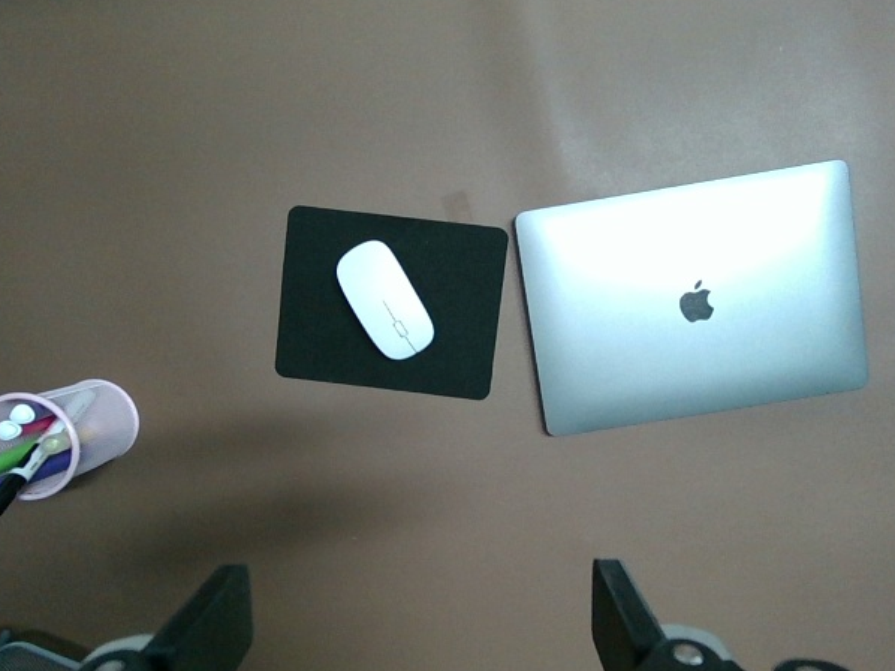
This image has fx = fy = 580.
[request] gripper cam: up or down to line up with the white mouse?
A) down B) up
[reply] B)
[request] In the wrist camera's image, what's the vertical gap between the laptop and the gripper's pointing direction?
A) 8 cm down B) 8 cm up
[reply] B)
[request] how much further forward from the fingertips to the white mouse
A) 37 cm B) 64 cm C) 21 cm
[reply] A)
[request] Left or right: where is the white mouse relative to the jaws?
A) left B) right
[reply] A)
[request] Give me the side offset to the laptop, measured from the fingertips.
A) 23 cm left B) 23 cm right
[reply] B)
